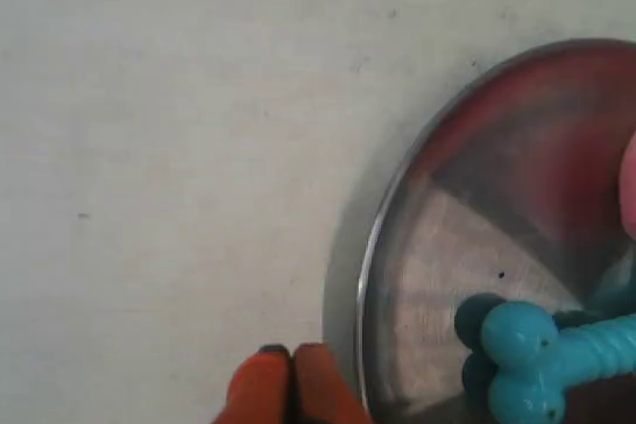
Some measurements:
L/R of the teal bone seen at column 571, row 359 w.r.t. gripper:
right
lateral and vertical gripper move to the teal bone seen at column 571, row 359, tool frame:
0.12 m right / 0.06 m down
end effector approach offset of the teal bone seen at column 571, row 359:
0.11 m
